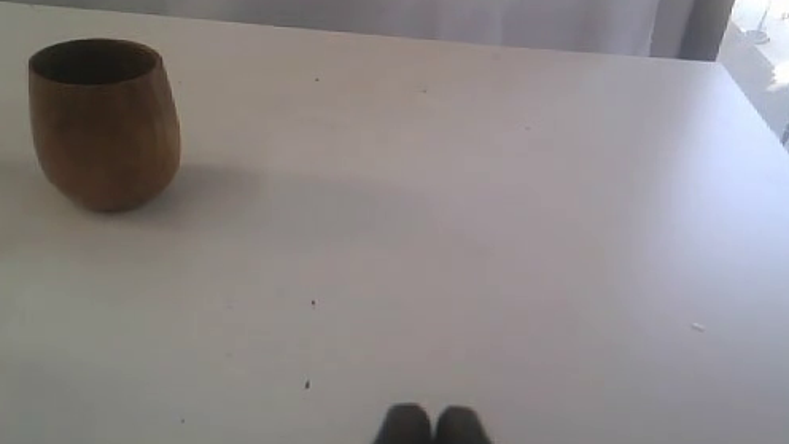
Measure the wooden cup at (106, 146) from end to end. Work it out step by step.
Actual size: about 9.7 cm
Edges: (98, 38), (112, 211)
Apparent size = sqrt((112 - 98)^2 + (211 - 38)^2) = 174 px
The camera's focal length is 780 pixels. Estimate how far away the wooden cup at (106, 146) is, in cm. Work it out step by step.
Depth = focal length * actual size / apparent size = 780 * 9.7 / 174 = 43.5 cm
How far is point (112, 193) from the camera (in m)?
0.425
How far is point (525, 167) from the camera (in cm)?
52.7
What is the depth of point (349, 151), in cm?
52.7
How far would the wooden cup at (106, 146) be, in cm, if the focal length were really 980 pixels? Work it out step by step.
Depth = focal length * actual size / apparent size = 980 * 9.7 / 174 = 54.6 cm
